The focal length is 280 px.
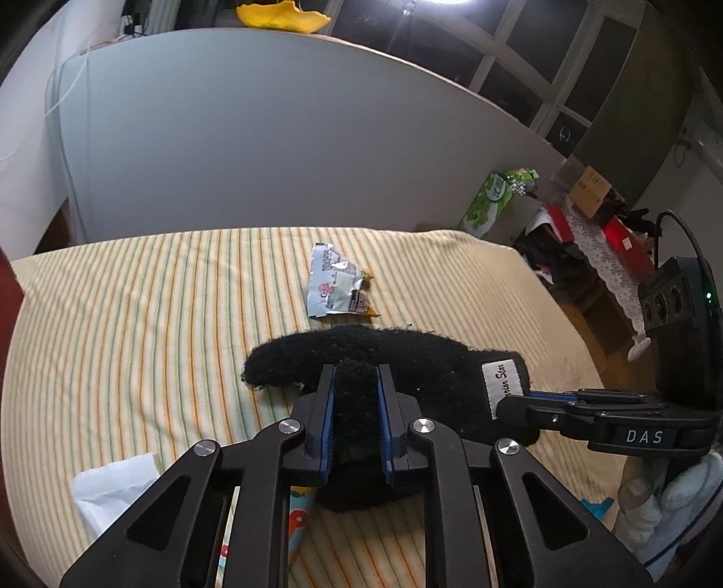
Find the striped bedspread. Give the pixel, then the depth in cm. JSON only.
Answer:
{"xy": [135, 325], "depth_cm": 15.0}

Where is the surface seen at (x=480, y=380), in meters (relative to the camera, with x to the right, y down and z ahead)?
(0.077, 0.050, 0.155)

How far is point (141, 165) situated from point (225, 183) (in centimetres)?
19.9

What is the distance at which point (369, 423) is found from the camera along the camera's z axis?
0.12 meters

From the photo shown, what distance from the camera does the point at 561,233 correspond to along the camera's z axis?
758 millimetres

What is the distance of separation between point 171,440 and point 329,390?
0.350ft

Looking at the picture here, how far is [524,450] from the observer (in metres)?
0.06

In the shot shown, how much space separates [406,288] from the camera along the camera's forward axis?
0.25 metres

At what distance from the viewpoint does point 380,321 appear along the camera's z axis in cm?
21.7

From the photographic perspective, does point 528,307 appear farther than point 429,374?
Yes

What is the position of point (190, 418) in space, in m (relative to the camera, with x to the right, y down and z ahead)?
(-0.095, 0.069, 0.131)

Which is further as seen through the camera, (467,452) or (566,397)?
(566,397)

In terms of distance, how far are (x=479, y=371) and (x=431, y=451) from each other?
11.0 cm

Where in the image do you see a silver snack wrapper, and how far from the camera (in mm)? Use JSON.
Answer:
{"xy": [336, 290], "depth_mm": 202}

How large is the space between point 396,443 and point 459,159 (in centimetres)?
77.9

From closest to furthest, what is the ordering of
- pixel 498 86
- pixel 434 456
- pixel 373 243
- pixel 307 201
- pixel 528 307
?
pixel 434 456 < pixel 373 243 < pixel 528 307 < pixel 307 201 < pixel 498 86

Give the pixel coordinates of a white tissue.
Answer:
(118, 484)

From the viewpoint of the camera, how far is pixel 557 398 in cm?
12.6

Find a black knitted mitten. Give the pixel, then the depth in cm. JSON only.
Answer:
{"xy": [406, 357], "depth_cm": 14.3}

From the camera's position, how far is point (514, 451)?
0.202ft

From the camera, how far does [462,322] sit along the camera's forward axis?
0.25 m
